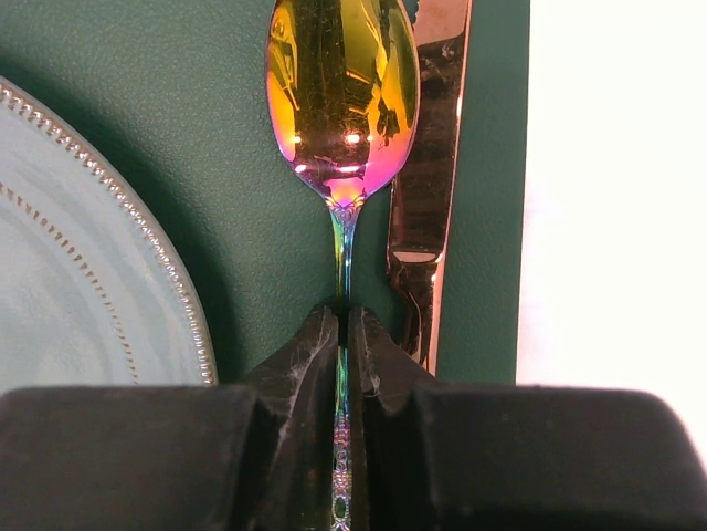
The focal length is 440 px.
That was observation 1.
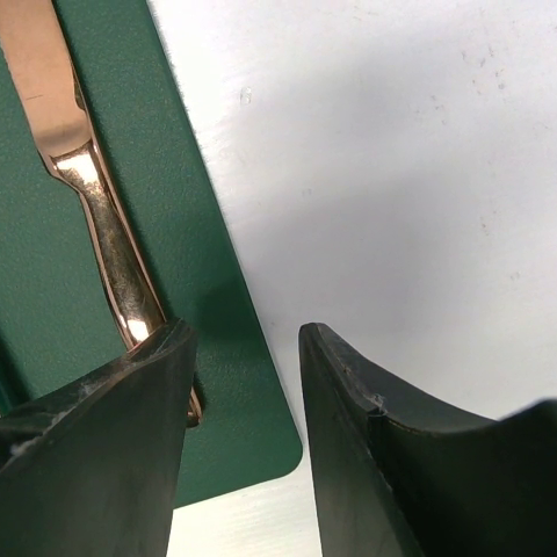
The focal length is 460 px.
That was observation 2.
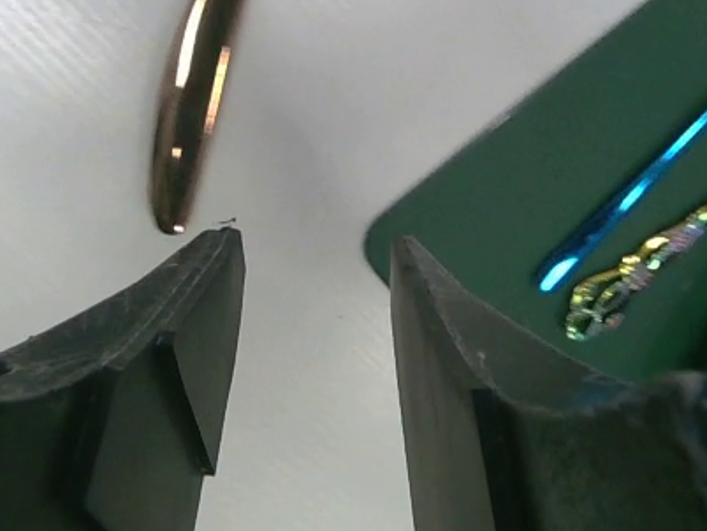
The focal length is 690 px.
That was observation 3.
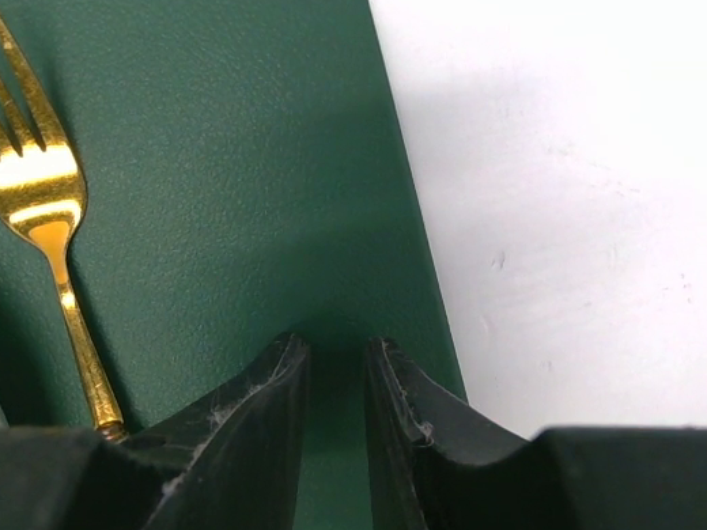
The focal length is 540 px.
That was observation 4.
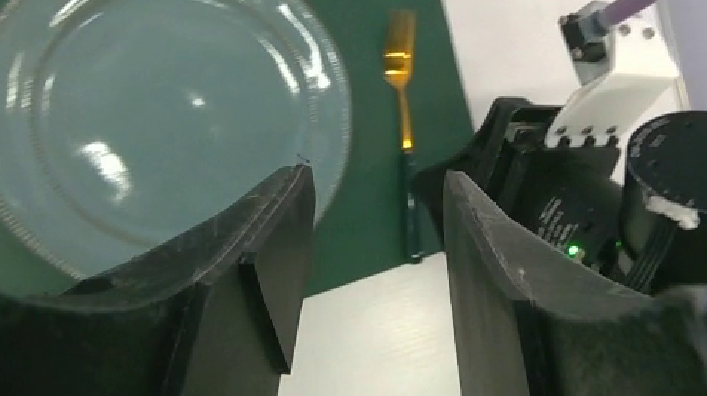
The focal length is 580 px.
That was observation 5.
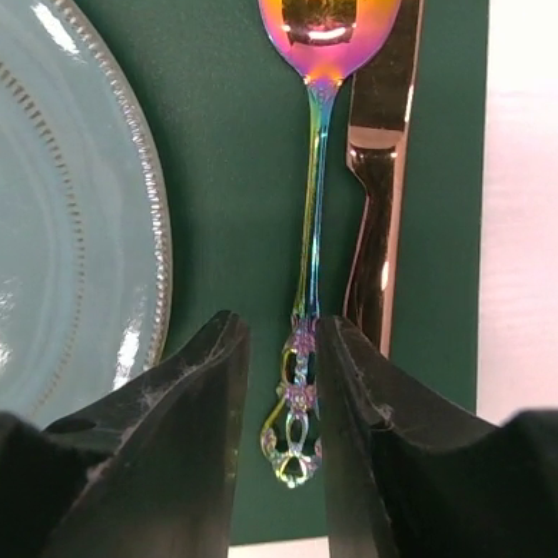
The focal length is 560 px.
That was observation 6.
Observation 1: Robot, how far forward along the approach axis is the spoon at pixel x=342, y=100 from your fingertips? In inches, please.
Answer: 0.8 inches.
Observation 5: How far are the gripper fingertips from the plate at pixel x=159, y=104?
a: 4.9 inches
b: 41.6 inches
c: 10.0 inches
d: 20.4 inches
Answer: c
